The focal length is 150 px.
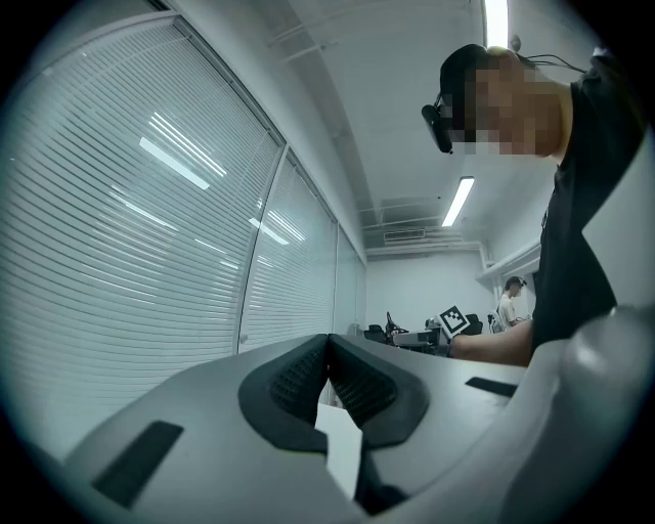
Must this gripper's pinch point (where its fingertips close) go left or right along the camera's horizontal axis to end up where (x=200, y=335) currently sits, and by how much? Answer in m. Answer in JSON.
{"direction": "left", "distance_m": 0.480}

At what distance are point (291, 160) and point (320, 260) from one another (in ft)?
3.111

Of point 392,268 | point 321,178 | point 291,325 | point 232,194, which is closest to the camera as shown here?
point 232,194

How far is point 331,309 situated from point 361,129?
2.540m

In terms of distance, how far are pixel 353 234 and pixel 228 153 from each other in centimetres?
243.5

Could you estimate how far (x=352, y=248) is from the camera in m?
2.822

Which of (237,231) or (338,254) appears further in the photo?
(338,254)

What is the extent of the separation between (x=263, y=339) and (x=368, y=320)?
3.628m

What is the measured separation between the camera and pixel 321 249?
1.572 metres

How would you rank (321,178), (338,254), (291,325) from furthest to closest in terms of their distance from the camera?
1. (338,254)
2. (321,178)
3. (291,325)

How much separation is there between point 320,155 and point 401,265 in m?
3.577

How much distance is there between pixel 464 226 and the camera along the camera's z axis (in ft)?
11.014

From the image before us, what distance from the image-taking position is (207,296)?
49.6 cm

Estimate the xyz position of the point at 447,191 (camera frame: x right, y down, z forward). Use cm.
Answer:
(259.3, -150.1, 269.1)

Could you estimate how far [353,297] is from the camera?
8.839ft

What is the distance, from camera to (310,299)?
127.7 centimetres

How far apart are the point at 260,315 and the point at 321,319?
824 mm

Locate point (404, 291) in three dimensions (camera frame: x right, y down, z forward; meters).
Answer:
(2.068, 0.815, 3.876)

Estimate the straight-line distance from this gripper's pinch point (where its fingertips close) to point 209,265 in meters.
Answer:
0.623

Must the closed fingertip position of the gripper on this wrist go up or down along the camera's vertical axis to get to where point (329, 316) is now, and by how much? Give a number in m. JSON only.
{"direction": "down", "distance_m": 0.557}

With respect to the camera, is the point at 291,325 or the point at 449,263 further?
the point at 449,263

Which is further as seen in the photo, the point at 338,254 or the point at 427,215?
the point at 427,215

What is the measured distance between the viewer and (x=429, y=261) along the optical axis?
393.5cm

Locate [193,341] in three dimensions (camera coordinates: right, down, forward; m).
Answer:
(-0.482, 0.289, 0.414)

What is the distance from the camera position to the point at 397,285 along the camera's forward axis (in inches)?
156.42

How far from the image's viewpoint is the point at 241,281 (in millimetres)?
654

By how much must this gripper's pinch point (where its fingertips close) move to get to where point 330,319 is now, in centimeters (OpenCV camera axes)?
(1.5, 60.4, 154.7)
